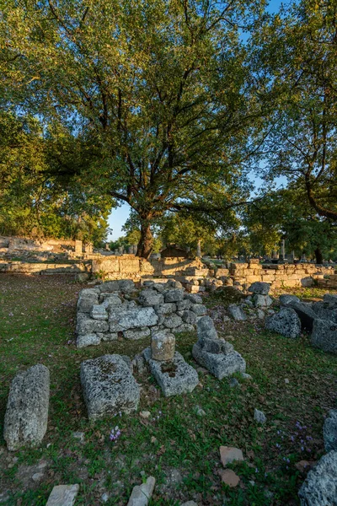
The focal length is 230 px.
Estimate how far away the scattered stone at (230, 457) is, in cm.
219.7
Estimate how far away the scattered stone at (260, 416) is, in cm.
266.7
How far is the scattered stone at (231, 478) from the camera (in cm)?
200.2
